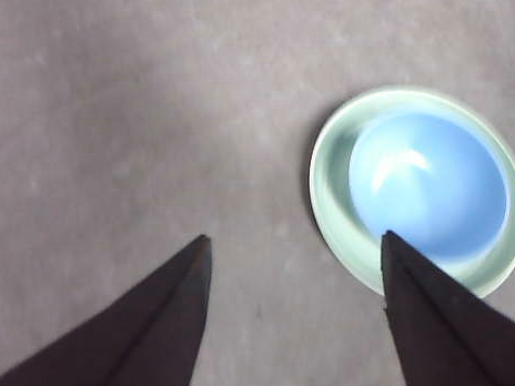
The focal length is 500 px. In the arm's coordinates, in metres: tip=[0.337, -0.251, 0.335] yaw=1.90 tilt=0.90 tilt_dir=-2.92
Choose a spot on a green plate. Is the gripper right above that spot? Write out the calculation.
Green plate: pixel (354, 247)
Going straight down, the gripper lands at: (248, 368)
Gap right in the picture ≈ 0.086 m
Gap up in the picture ≈ 0.092 m
Picture right, in the arm's axes = (cos(yaw), sin(yaw)) = (cos(1.90), sin(1.90)) = (-0.323, 0.946)
Picture up, in the arm's axes = (-sin(yaw), cos(yaw)) = (-0.946, -0.323)
Move = gap right × picture right + gap up × picture up = 0.086 × (-0.323, 0.946) + 0.092 × (-0.946, -0.323) = (-0.115, 0.052) m
Target = tip + move = (0.337, -0.251) + (-0.115, 0.052) = (0.222, -0.199) m
Distance to move = √((-0.115)² + 0.052²) = 0.126 m
Lined up (within 0.02 m)? 0.126 ≥ 0.02, so no
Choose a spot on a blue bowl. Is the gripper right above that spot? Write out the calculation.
Blue bowl: pixel (426, 182)
Going straight down, the gripper lands at: (248, 368)
Gap right in the picture ≈ 0.159 m
Gap up in the picture ≈ 0.155 m
Picture right, in the arm's axes = (cos(yaw), sin(yaw)) = (cos(1.90), sin(1.90)) = (-0.323, 0.946)
Picture up, in the arm's axes = (-sin(yaw), cos(yaw)) = (-0.946, -0.323)
Move = gap right × picture right + gap up × picture up = 0.159 × (-0.323, 0.946) + 0.155 × (-0.946, -0.323) = (-0.198, 0.100) m
Target = tip + move = (0.337, -0.251) + (-0.198, 0.100) = (0.139, -0.151) m
Distance to move = √((-0.198)² + 0.100²) = 0.222 m
Lined up (within 0.02 m)? 0.222 ≥ 0.02, so no
